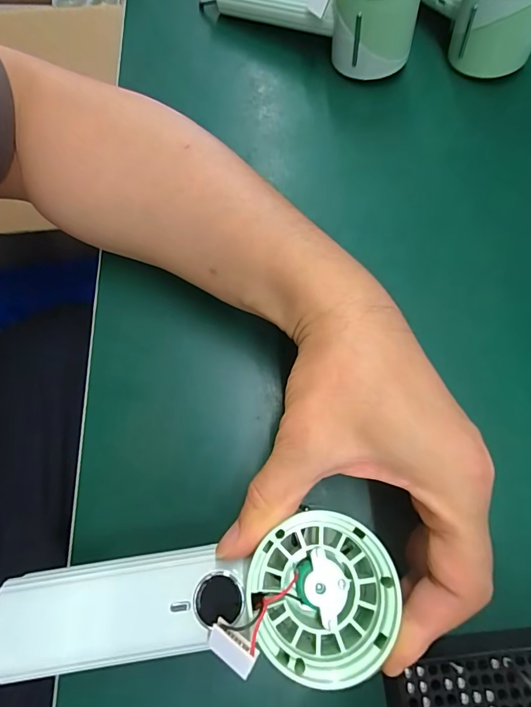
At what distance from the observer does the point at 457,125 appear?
12.59 inches

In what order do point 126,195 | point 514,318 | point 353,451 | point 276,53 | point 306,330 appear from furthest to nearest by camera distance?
point 276,53, point 514,318, point 126,195, point 306,330, point 353,451

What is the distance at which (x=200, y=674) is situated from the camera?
22.8 cm

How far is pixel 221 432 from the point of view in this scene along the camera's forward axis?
0.248 m

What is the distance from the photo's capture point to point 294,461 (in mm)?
172

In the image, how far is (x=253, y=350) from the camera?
0.862ft

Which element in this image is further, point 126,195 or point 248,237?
point 126,195

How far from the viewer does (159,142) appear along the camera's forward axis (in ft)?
0.697

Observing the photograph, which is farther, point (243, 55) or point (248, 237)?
point (243, 55)

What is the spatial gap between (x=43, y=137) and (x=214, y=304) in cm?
13.8

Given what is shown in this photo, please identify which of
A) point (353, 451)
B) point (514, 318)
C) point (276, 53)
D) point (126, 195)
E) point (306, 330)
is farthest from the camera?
point (276, 53)

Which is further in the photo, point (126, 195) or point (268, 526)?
point (126, 195)

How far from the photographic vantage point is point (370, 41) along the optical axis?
302 mm

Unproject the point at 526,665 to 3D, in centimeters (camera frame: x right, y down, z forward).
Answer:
(12.4, 14.8, 20.3)

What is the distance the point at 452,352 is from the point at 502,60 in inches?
9.60

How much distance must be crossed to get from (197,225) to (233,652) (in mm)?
193

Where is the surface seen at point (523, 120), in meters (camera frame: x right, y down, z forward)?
(0.203, -0.185, 0.321)

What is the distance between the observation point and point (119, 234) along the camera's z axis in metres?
0.230

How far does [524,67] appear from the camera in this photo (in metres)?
0.327

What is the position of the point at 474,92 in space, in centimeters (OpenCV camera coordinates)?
(17.4, -21.8, 33.6)

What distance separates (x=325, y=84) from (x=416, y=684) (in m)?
0.405

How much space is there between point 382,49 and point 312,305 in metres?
0.255

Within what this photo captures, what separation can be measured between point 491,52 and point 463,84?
27 millimetres
